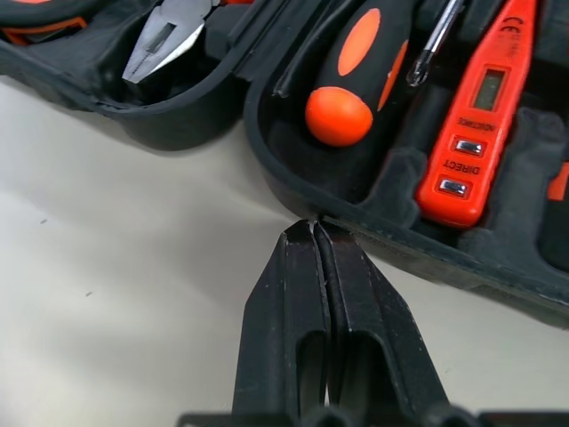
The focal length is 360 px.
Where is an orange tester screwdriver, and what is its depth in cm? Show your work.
Pixel: (475, 115)
Endpoints: (453, 100), (511, 119)
Apparent size = √((511 - 453)² + (119 - 100)²) = 61 px
Physical size ≈ 1.7 cm
Depth = focal length × physical size / apparent size = 360 × 1.7 / 61 = 10.0 cm
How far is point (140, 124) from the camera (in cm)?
11.0
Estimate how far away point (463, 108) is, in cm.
10.4
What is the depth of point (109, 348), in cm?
10.1
